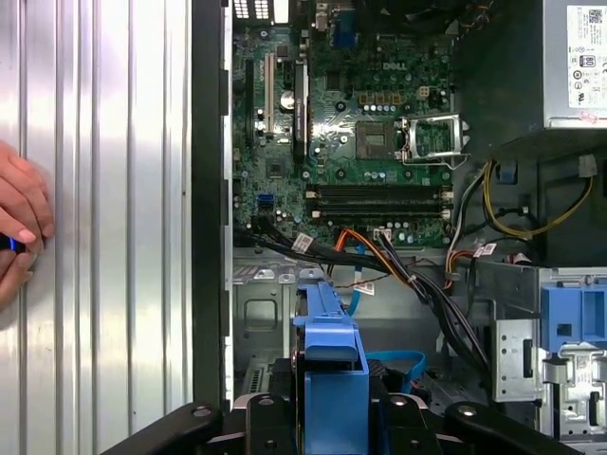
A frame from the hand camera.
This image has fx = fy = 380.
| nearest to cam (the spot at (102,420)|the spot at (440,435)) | the spot at (440,435) |
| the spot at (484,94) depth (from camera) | 36.7 cm |
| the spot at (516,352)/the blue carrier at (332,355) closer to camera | the blue carrier at (332,355) |
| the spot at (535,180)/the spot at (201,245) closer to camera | the spot at (201,245) |
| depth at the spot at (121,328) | 42.2 cm |
